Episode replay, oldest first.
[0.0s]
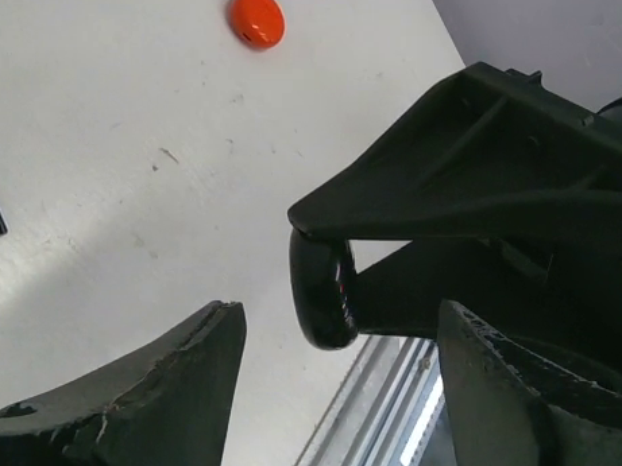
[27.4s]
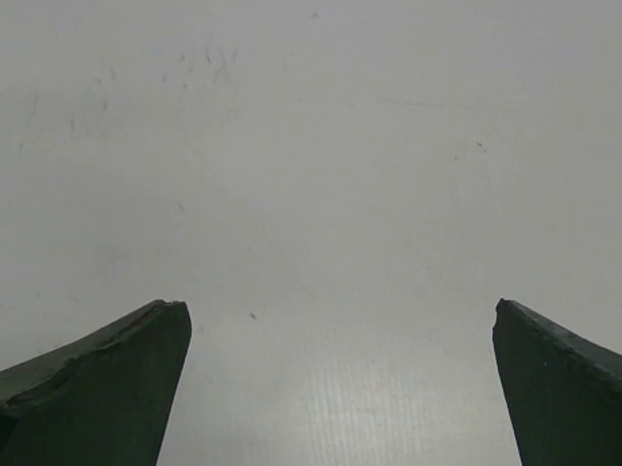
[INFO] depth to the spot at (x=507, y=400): 5.2 inches.
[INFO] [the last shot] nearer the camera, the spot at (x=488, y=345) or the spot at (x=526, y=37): The spot at (x=488, y=345).
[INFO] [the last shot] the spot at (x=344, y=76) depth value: 17.0 inches.
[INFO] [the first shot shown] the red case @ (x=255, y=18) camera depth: 17.1 inches.
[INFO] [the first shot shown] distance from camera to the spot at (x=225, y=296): 15.1 inches.
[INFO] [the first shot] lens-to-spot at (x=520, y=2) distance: 26.9 inches.
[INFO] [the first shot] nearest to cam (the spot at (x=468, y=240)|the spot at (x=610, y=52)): The spot at (x=468, y=240).
